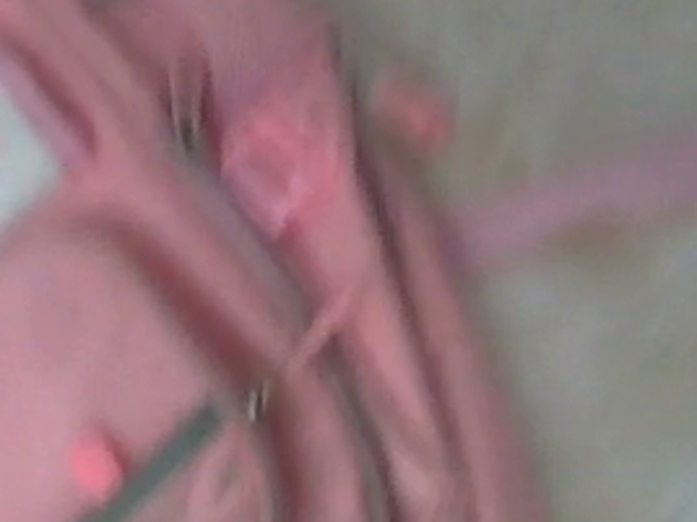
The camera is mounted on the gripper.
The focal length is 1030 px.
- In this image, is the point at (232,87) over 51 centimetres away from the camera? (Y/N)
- N
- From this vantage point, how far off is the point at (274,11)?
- 34.5 centimetres
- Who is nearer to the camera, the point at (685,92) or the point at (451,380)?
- the point at (451,380)
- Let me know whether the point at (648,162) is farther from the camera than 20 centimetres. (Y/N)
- Y
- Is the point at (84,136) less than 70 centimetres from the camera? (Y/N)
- Y
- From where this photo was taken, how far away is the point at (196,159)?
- 31.5 centimetres
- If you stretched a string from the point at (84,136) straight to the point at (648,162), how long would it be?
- 18.3 centimetres
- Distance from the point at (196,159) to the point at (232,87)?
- 3.2 centimetres
